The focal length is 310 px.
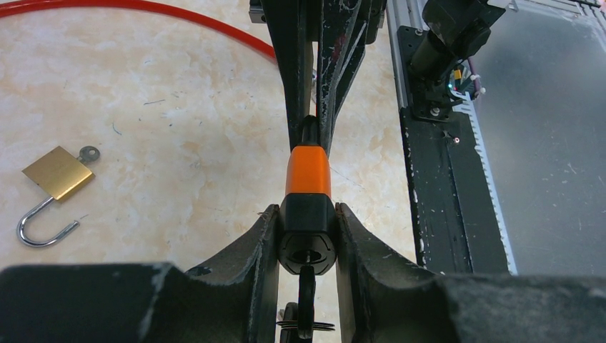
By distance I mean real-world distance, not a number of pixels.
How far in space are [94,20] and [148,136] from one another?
20.0cm

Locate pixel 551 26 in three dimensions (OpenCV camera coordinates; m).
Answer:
(0.532, -0.316, 0.668)

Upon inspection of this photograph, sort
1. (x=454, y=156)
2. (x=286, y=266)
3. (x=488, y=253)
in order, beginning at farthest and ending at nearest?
(x=454, y=156) > (x=488, y=253) > (x=286, y=266)

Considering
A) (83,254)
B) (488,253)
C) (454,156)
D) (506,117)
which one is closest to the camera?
(83,254)

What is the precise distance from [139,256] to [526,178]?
0.519 meters

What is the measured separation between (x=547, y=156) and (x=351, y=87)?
1.092 feet

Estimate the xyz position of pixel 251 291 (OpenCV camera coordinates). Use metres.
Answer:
(-0.012, 0.025, 0.064)

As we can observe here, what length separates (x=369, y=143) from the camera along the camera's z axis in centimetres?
42.4

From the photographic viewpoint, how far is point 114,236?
30.2 cm

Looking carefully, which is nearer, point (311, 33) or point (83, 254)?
point (311, 33)

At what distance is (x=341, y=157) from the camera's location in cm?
40.3

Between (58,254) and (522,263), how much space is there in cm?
51.7

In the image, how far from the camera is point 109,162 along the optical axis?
33.3 centimetres

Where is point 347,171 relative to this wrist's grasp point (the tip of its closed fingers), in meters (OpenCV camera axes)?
(0.051, -0.020, 0.248)

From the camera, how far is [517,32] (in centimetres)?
62.8

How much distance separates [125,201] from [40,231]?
0.075m

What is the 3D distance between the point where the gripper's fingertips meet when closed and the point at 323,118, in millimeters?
46

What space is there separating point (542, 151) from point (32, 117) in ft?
2.275

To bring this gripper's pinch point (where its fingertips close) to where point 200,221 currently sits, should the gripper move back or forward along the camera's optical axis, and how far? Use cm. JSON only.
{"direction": "forward", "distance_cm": 17.8}

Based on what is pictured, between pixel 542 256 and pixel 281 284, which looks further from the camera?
pixel 542 256

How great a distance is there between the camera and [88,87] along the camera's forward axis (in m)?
0.366

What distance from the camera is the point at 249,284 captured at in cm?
6.5

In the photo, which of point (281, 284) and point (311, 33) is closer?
point (311, 33)

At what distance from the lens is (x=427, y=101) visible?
0.469 metres

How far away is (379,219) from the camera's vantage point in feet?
1.236

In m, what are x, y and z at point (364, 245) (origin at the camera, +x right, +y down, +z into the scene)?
(0.017, 0.022, 0.093)

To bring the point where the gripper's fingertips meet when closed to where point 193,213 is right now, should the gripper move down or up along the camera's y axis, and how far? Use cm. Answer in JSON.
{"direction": "down", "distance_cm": 2.5}
